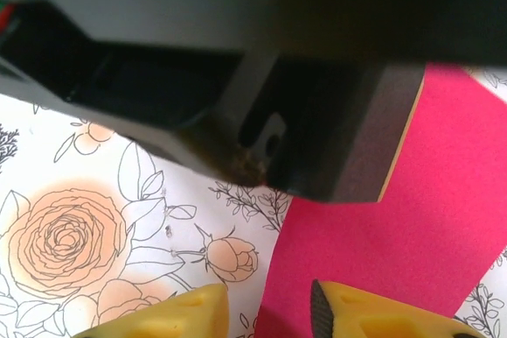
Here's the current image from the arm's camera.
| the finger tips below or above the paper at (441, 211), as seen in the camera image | Below. |
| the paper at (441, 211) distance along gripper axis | 49 mm. |
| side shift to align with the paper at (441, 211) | 70 mm right. |
